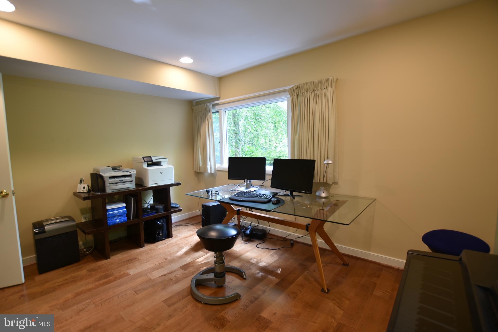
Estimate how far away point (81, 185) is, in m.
2.686
